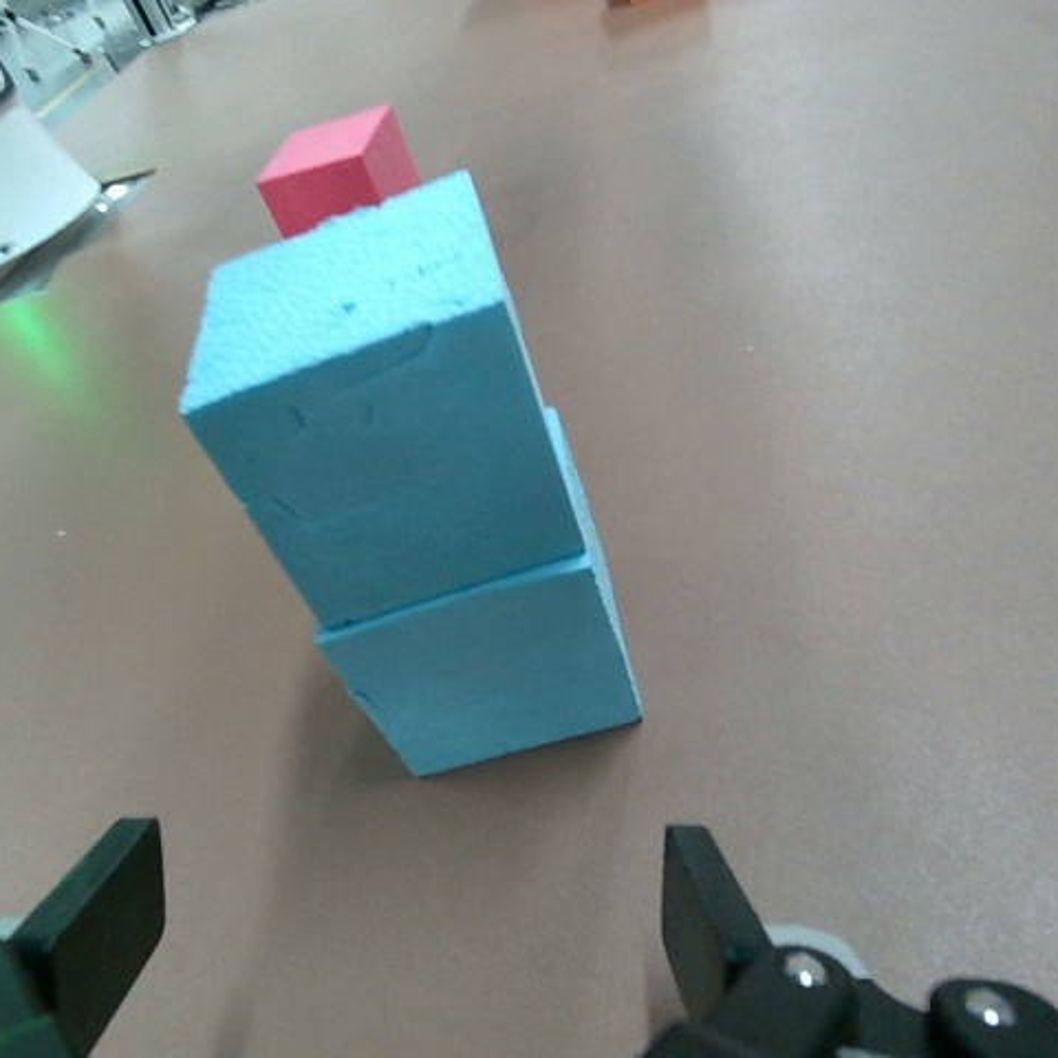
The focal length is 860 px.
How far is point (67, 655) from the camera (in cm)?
30.2
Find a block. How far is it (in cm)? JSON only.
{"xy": [336, 166], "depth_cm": 40.9}
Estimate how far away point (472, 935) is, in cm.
19.1
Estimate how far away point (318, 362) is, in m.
0.138
